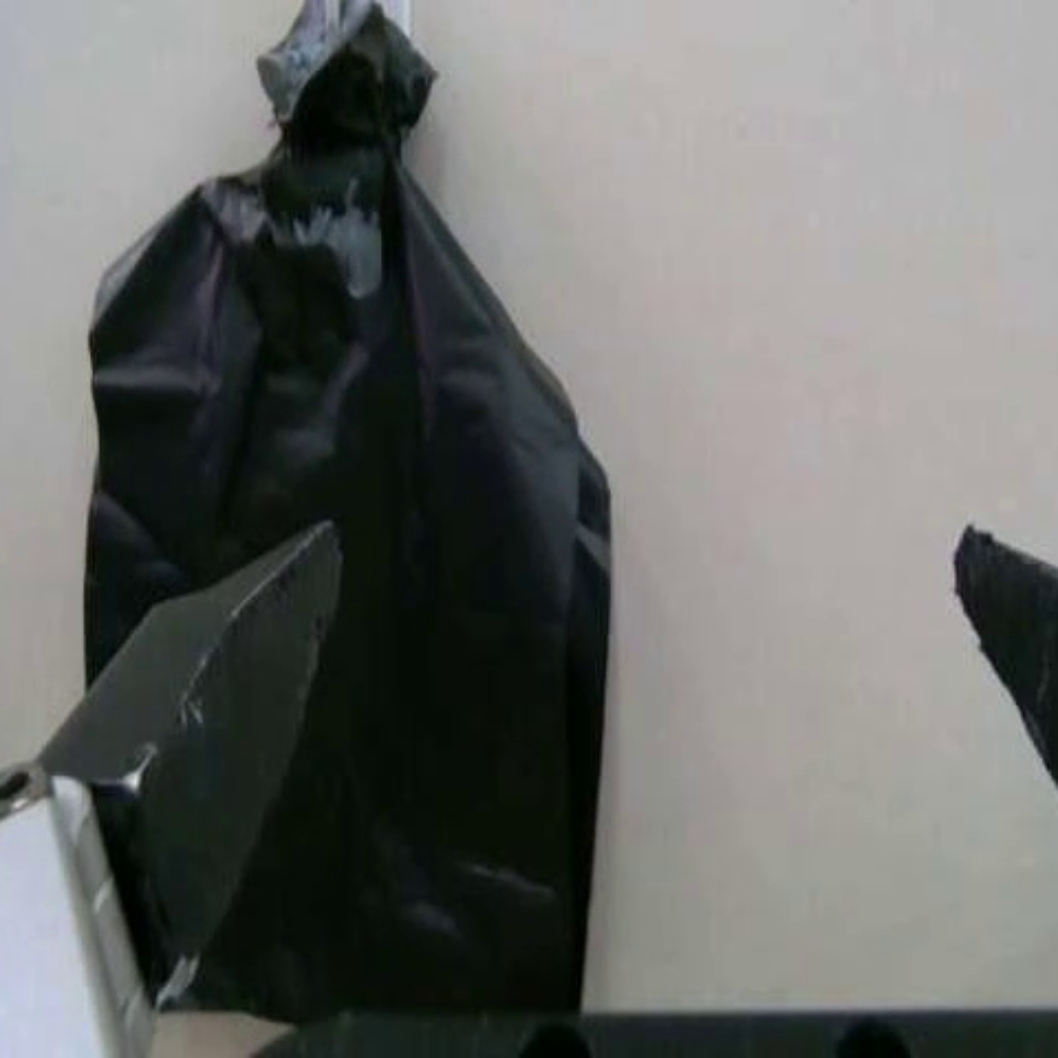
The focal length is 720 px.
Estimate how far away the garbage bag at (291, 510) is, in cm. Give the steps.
True size: about 29.2 cm
Edges: (91, 510), (609, 510)
Size in pixels = 609 - 91 = 518 px
Depth = focal length * true size / size in pixels = 720 * 29.2 / 518 = 40.6 cm
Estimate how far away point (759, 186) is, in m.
0.35
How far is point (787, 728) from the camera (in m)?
0.38
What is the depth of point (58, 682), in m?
0.45
